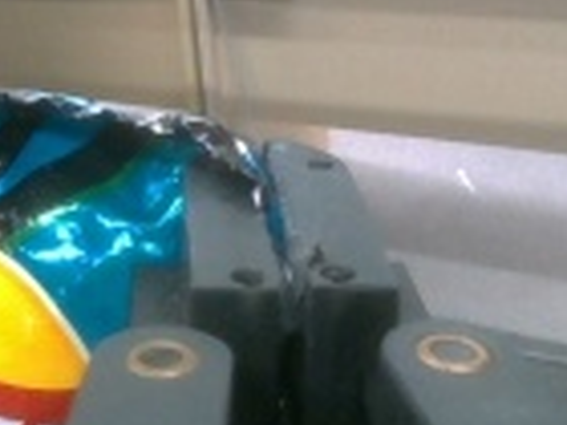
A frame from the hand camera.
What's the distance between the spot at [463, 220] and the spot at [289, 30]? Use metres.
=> 0.655 m
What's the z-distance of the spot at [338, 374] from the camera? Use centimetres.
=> 8.4 cm
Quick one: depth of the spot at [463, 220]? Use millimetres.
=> 2000 mm
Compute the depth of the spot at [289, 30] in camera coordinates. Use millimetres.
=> 1593 mm
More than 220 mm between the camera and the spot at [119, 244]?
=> Nope
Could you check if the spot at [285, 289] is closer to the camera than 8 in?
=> Yep
